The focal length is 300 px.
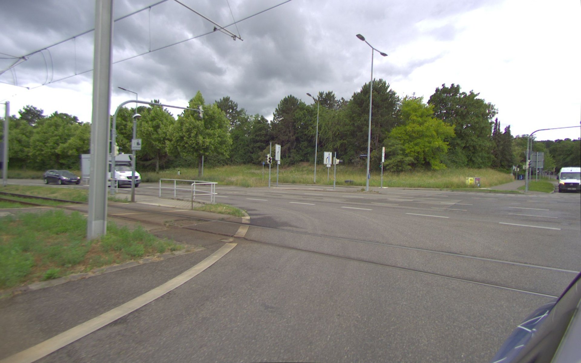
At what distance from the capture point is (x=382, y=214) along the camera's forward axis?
38.1 feet

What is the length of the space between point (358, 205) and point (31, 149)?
181ft

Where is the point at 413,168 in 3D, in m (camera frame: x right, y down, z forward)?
(18.70, -1.41, 44.36)

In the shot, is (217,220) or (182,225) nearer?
(182,225)

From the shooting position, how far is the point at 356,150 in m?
52.7

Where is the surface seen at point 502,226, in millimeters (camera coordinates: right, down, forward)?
(6432, 1383, 8961)

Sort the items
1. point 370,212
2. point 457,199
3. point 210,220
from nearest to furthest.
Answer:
point 210,220
point 370,212
point 457,199

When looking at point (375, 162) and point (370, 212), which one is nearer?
point (370, 212)

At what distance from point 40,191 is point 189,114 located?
16.1 m

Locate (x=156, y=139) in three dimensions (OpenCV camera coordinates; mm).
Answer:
(-16213, -4619, 37390)

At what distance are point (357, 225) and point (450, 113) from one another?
183 ft

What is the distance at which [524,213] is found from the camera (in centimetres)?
1204

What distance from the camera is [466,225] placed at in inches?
359

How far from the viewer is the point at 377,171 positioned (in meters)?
47.0

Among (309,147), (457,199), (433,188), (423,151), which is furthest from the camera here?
(309,147)

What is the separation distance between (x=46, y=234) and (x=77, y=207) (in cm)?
743

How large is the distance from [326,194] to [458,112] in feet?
152

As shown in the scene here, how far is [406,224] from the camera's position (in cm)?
927

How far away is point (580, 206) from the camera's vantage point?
1535 centimetres

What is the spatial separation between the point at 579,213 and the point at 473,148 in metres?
46.9

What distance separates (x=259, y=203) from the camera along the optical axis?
15.8 m

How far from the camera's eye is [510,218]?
34.9ft

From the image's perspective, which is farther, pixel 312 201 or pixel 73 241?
pixel 312 201
